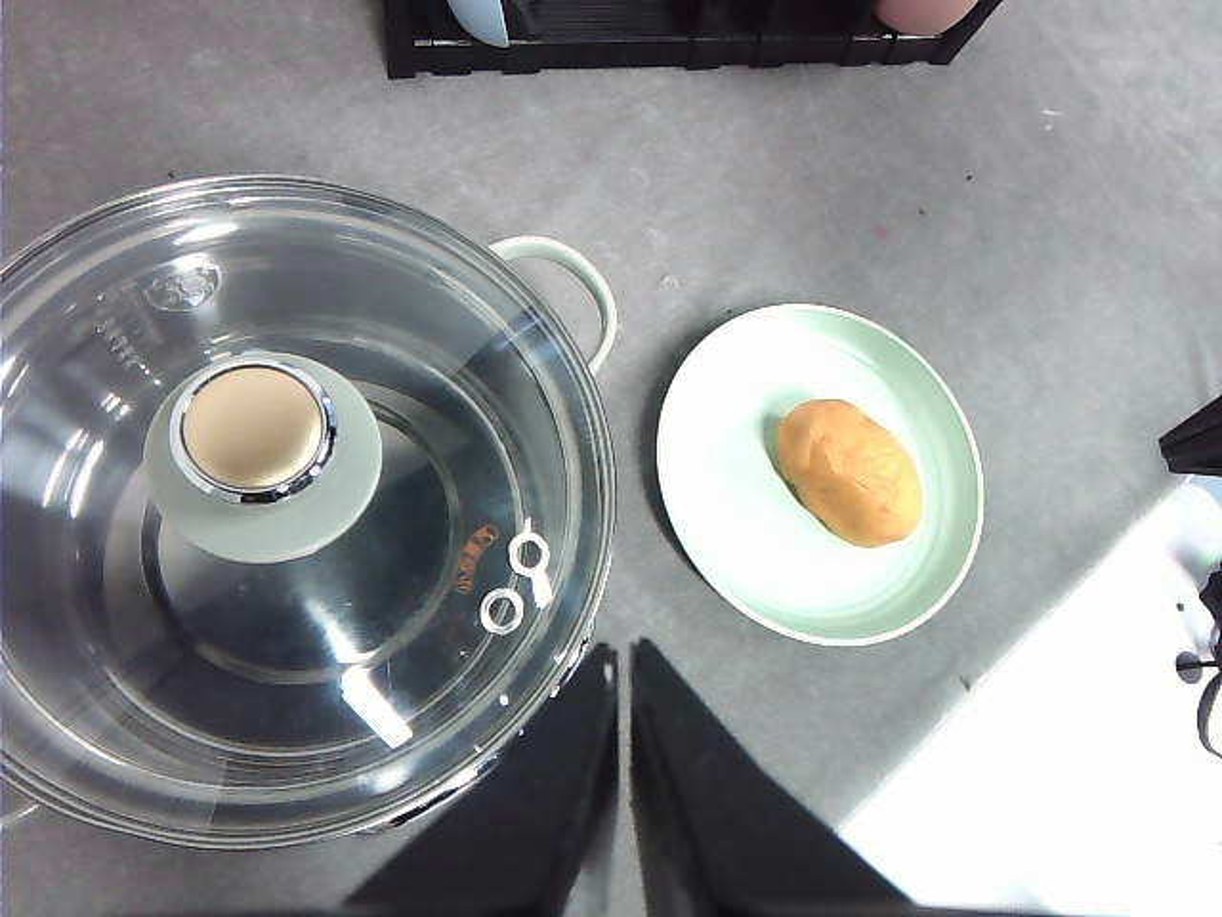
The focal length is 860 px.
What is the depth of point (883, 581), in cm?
51.3
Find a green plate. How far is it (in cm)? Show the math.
Location: (812, 587)
Opposite edges: (695, 349), (946, 600)
Apparent size = sqrt((946 - 695)^2 + (600 - 349)^2) = 355 px
Real size ≈ 20.3 cm
Distance from the camera = focal length * real size / apparent size = 860 * 20.3 / 355 = 49.2 cm
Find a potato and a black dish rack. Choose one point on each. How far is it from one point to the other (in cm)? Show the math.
Potato: at (850, 472), depth ≈ 47.2 cm
Black dish rack: at (554, 33), depth ≈ 54.2 cm
Gap in the image plane ≈ 32.0 cm
Depth gap = 54.2 - 47.2 = 7.0 cm
Distance = sqrt(gap in the image plane^2 + depth gap^2) = sqrt(32.0^2 + 7.0^2) = 32.8 cm
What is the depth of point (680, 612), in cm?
48.1
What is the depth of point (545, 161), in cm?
54.1
